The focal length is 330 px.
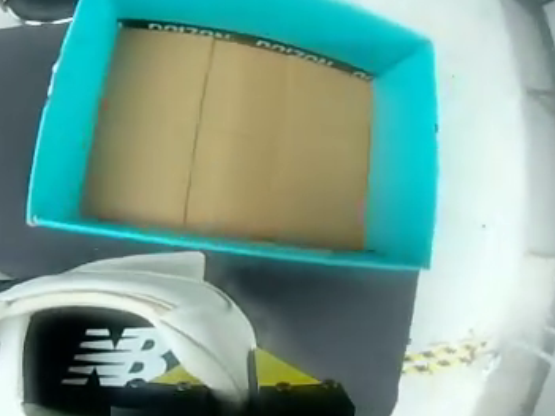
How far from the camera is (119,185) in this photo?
386 millimetres

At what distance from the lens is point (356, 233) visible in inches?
18.72

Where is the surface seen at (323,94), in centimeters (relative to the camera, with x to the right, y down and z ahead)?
(6.9, -16.6, 46.7)

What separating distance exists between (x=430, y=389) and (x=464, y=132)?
139.7 centimetres

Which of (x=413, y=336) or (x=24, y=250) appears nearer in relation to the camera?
(x=24, y=250)

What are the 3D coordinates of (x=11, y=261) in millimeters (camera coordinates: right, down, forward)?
(-357, 68, 344)

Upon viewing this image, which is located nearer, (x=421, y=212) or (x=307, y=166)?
(x=421, y=212)

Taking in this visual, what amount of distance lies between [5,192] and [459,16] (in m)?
2.343

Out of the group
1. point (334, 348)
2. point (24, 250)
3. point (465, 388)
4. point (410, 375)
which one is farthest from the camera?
point (465, 388)

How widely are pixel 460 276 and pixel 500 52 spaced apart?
154.4 cm

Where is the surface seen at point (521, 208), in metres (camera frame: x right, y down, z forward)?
(1.573, -0.028, 1.729)

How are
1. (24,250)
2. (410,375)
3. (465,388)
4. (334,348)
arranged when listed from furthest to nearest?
1. (465,388)
2. (410,375)
3. (334,348)
4. (24,250)

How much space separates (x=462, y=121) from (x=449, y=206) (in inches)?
19.07

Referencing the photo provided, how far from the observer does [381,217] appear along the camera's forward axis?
441 millimetres

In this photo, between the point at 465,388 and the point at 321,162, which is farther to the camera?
the point at 465,388

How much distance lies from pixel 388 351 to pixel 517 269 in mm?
1836

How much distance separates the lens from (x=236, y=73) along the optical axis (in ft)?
1.420

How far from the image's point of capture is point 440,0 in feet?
5.239

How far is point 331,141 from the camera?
468 millimetres

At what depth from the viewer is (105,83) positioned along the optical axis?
377 millimetres

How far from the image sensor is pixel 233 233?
1.402ft

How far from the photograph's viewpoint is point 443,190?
1516 mm

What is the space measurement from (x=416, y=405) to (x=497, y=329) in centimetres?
72.0
